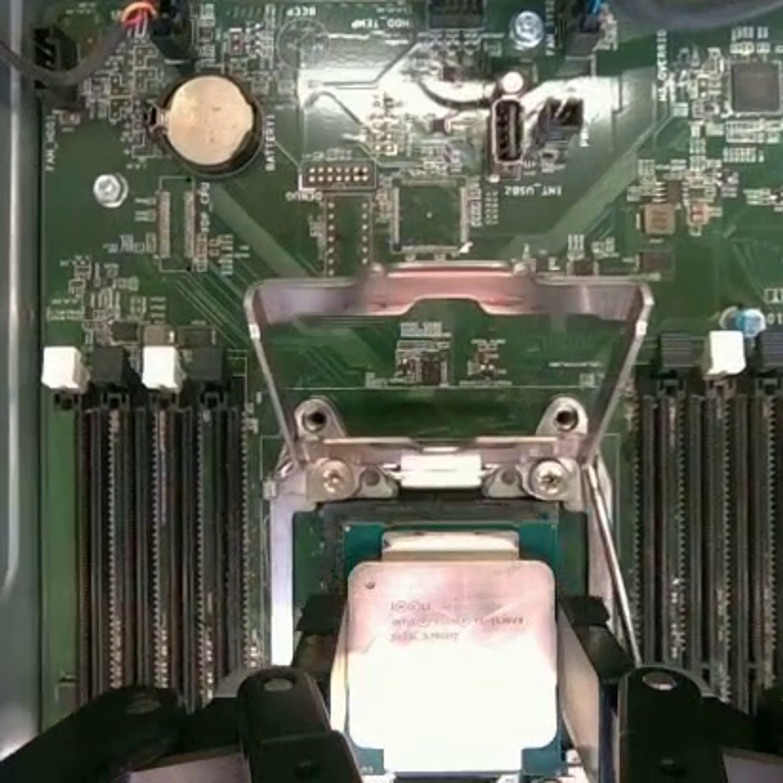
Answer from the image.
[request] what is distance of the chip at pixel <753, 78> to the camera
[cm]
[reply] That's 16.9 centimetres.
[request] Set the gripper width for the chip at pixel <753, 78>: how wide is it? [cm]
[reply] Around 1.1 centimetres, I'd say.
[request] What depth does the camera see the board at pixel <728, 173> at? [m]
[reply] It's about 0.169 metres away.
